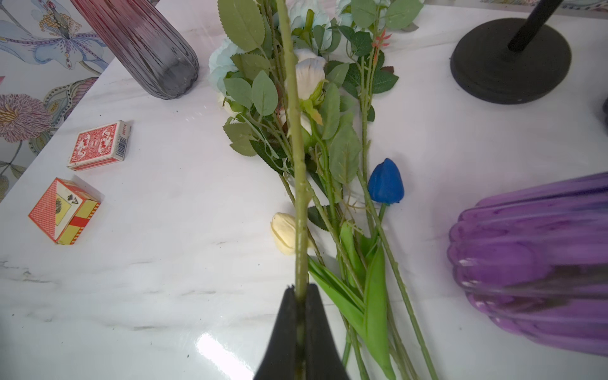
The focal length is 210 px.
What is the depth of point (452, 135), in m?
0.24
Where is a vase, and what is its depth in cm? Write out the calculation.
Location: (146, 44)
Endpoints: (116, 56), (163, 16)
Span in the image = sqrt((163 - 116)^2 + (56 - 16)^2) = 62 px
Real span: about 8.6 cm
Depth = focal length * real span / span in the image = 210 * 8.6 / 62 = 29.1 cm
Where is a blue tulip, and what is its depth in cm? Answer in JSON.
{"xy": [385, 186], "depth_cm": 21.1}
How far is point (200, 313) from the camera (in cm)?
24.3
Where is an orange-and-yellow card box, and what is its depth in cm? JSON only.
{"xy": [62, 212], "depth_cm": 31.6}
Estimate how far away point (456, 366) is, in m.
0.18
